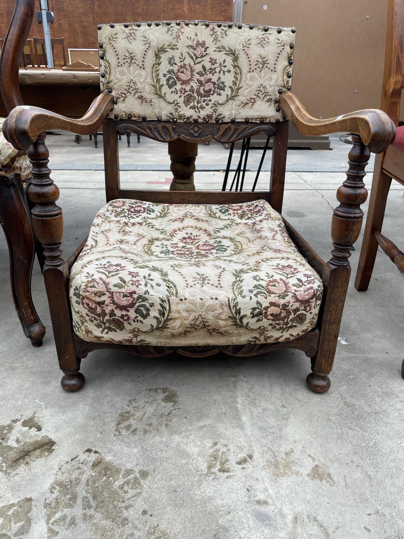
length the turned wooden leg at [54, 260] please 0.53 metres
Find the depth of the upholstered chair back at [195, 71]. 1.54 metres
Not the pixel distance, the real one: how far is the wooden plank at [194, 196] from the turned wooden leg at [54, 260]? 0.58 metres
